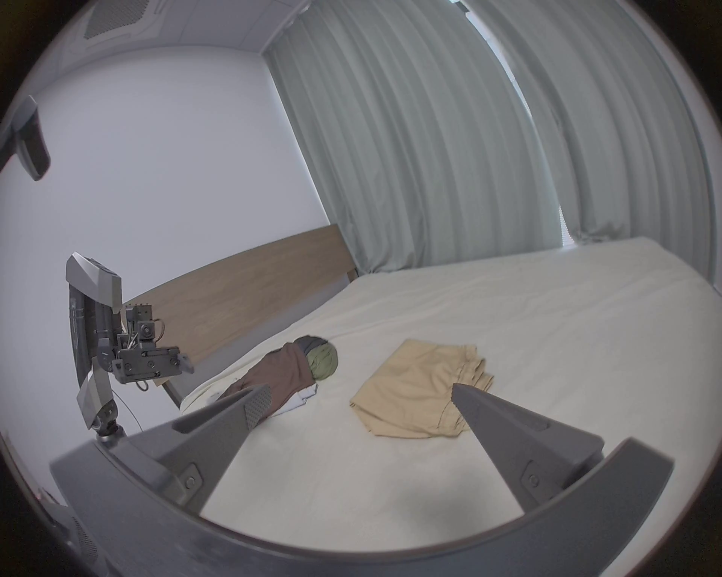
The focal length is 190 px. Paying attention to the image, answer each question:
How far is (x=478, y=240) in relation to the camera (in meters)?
1.027

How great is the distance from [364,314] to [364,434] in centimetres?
56.8

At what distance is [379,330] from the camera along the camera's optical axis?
0.706 m

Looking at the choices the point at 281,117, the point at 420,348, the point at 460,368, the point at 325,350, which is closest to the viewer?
the point at 460,368

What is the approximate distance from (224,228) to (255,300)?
0.447 m

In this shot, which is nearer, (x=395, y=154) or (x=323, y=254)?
(x=395, y=154)

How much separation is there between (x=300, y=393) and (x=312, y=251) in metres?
1.020

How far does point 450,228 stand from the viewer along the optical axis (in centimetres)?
110.2

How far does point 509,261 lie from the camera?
0.848m

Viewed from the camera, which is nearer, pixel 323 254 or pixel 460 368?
pixel 460 368

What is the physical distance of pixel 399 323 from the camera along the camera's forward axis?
696 mm

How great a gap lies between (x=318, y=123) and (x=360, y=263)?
3.800ft

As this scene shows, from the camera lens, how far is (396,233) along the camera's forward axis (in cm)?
130.4

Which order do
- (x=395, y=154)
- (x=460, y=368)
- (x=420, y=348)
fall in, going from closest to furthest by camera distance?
(x=460, y=368) < (x=420, y=348) < (x=395, y=154)

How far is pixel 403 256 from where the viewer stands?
4.395ft

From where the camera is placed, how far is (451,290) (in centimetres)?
79.6

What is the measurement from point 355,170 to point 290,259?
774 millimetres

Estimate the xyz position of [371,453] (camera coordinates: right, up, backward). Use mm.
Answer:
(20, -299, -290)

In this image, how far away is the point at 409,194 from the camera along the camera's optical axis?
115.4cm

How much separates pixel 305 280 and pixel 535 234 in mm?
1405

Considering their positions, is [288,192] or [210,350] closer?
[210,350]

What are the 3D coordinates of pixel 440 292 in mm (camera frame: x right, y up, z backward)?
(353, -12, -821)

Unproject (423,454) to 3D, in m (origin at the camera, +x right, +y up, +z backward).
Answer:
(0.106, -0.275, -0.255)
